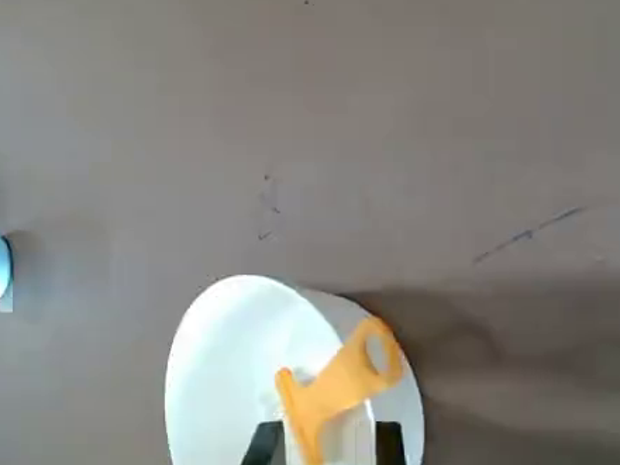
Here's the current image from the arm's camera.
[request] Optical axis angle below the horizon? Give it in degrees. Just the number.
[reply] 47
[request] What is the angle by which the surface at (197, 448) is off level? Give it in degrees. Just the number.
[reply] 52
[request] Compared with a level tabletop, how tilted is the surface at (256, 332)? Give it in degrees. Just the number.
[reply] 59
